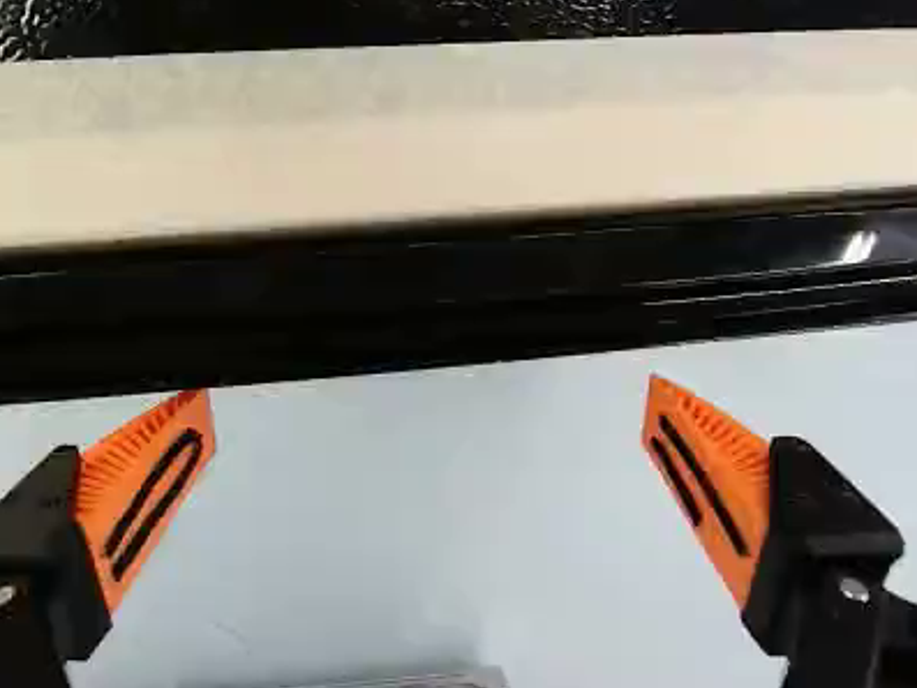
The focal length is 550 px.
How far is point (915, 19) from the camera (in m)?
0.185
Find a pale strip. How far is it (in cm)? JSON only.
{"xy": [54, 155], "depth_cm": 16.3}
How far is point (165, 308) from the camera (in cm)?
16.7
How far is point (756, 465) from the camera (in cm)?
13.4
